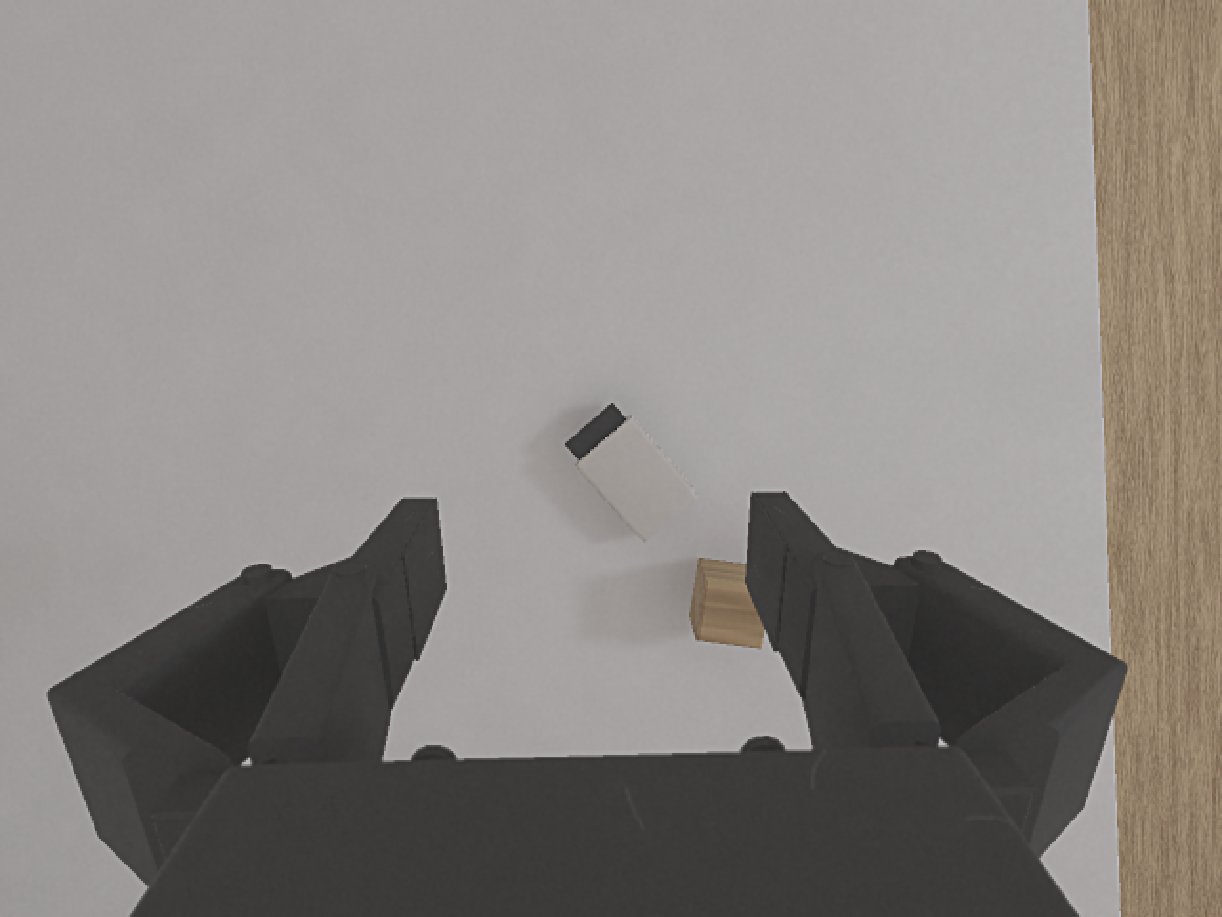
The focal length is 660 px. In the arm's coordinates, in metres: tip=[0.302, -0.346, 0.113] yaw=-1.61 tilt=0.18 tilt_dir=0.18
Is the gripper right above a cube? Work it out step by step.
Cube: at (724, 606)
Going straight down, the gripper lands at: (605, 456)
Gap right in the picture ≈ 0.046 m
Gap up in the picture ≈ -0.056 m
Picture right, in the arm's axes = (cos(yaw), sin(yaw)) = (cos(-1.61), sin(-1.61)) = (-0.039, -0.999)
Picture up, in the arm's axes = (-sin(yaw), cos(yaw)) = (0.999, -0.039)
Move = gap right * picture right + gap up * picture up = 0.046 * (-0.039, -0.999) + (-0.056) * (0.999, -0.039) = (-0.058, -0.044) m
New position = tip + move = (0.302, -0.346) + (-0.058, -0.044) = (0.244, -0.390) m
Distance to move = sqrt((-0.058)^2 + (-0.044)^2) = 0.073 m
Lined up (within 0.02 m)? 0.073 >= 0.02, so no
